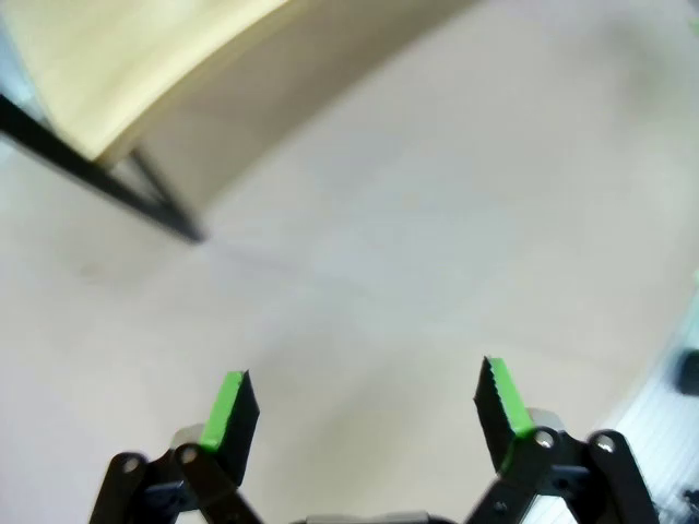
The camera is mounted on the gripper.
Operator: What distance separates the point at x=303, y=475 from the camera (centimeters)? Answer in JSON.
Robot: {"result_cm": 26.9}
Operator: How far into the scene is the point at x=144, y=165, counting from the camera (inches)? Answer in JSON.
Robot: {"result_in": 10.7}
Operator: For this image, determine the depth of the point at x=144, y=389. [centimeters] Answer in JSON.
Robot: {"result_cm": 25.7}
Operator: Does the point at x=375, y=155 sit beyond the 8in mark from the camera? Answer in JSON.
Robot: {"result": true}
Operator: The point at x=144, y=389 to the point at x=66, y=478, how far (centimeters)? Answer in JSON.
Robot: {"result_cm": 12.4}
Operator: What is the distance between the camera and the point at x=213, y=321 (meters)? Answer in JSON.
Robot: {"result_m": 0.270}
